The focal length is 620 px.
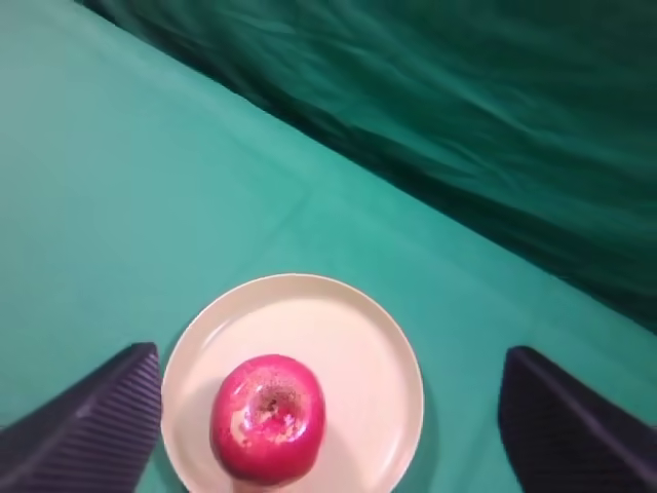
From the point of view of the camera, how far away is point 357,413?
0.362 m

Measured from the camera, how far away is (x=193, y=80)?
1.596ft

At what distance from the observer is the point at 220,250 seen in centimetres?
41.0

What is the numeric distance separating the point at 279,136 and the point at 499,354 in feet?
0.722

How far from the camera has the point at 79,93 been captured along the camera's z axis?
0.471m

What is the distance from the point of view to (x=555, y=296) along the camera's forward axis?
0.413 m

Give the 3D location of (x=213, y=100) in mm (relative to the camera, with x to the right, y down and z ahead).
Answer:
(-79, -125, 477)

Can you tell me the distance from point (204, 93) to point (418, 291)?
0.737 feet

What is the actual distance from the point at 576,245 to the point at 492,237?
0.186ft

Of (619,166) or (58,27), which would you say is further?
(58,27)

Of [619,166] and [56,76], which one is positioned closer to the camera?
[619,166]

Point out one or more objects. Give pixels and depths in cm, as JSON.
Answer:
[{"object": "apple", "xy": [269, 417], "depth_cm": 29.8}, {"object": "yellow plate", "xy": [359, 339], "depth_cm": 38.1}]

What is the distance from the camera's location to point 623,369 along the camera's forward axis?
0.390 metres

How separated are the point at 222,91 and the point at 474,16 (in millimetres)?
217

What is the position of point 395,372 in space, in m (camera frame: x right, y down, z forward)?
(0.047, 0.064, 0.372)

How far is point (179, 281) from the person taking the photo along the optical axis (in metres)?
0.397

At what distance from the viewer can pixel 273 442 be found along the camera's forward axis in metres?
0.294
